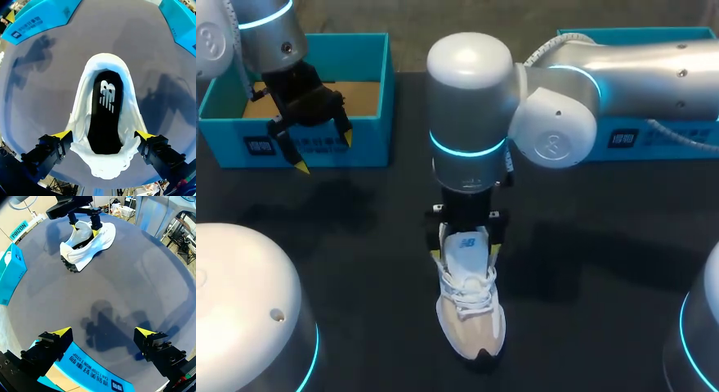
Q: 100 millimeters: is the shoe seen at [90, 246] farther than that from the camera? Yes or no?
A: Yes
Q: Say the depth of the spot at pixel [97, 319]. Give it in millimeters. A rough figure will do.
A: 270 millimeters
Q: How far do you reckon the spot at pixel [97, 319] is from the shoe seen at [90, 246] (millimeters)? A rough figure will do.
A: 241 millimeters
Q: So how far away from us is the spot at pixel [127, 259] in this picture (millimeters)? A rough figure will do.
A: 310 millimeters
